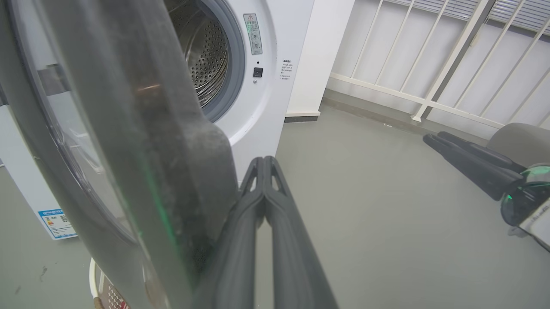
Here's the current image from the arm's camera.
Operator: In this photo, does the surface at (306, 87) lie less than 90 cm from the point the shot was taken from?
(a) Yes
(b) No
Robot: (b) No
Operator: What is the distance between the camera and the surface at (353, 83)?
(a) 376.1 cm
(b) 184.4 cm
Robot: (b) 184.4 cm
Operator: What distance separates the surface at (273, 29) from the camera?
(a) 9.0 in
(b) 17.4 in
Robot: (b) 17.4 in
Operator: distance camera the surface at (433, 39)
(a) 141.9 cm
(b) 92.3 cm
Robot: (a) 141.9 cm
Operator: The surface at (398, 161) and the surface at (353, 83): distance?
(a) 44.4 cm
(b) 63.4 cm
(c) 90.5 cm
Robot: (c) 90.5 cm
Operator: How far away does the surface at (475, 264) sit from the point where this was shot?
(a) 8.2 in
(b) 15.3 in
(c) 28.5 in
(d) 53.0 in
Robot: (c) 28.5 in
